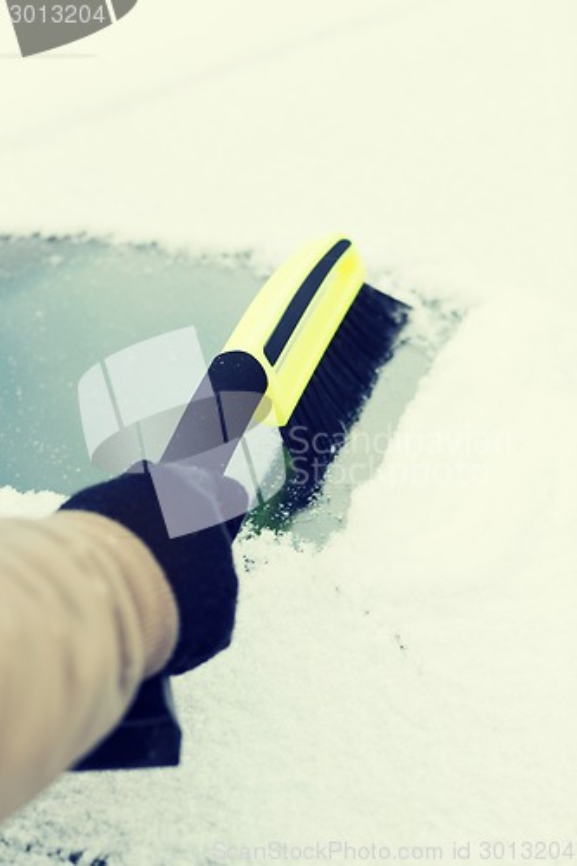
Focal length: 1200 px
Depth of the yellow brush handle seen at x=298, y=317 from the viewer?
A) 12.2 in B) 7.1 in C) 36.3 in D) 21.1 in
C)
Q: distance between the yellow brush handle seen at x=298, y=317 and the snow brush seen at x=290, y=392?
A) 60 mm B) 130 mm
A)
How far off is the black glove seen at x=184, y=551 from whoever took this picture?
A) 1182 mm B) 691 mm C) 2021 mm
B)
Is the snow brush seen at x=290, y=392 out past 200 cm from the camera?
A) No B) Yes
A)
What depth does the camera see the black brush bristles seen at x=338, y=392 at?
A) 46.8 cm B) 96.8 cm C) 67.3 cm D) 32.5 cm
B)
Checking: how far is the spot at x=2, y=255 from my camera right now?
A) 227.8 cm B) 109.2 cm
B)
